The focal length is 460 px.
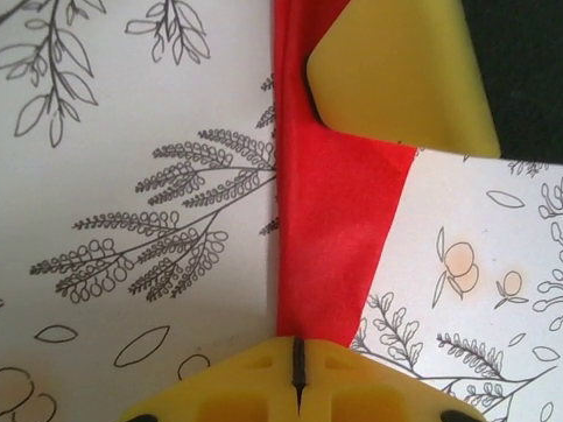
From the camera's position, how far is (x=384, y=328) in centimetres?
10.7

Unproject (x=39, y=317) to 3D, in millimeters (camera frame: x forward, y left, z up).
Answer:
(80, 42, -18)

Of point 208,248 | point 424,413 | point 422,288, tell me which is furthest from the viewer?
point 422,288

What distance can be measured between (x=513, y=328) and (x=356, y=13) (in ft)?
0.317

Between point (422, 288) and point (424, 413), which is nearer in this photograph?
point (424, 413)

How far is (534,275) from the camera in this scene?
12.5 cm

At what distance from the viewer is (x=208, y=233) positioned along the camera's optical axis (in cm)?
9.0

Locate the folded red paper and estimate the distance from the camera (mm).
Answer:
(326, 208), 98 mm

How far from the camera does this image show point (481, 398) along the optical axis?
121 mm

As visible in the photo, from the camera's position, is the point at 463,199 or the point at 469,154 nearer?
the point at 469,154

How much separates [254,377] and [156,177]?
4.0 cm

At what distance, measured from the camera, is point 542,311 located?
12.8 cm

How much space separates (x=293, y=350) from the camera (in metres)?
0.084

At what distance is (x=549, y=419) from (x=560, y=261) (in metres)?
0.046

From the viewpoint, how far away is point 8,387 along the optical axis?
3.10 inches

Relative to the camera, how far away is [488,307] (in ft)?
0.392

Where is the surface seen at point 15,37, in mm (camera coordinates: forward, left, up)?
(75, 45, 29)

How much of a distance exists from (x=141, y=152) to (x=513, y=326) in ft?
0.350
